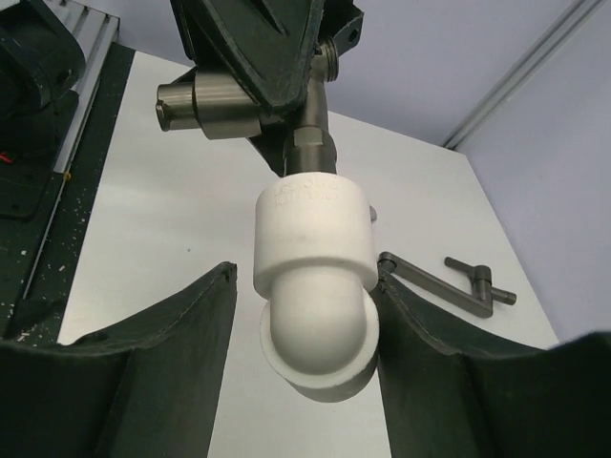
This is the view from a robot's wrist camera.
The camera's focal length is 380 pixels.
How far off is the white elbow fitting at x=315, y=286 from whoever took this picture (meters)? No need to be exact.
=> about 0.10 m
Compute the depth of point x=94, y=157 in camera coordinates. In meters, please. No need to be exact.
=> about 0.44 m
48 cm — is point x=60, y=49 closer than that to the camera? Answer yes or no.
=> yes
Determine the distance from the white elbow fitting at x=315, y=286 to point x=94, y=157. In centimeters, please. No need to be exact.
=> about 44 cm
